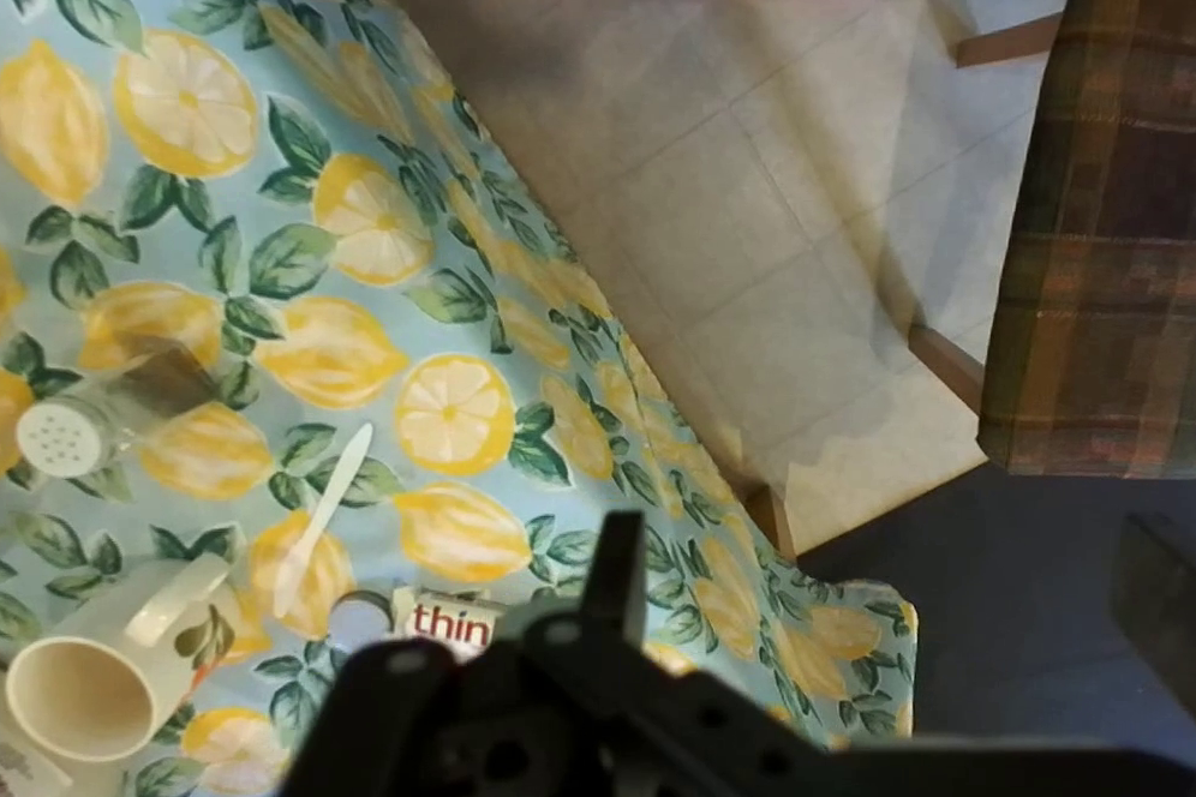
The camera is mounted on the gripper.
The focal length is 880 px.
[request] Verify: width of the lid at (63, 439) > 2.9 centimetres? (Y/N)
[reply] Y
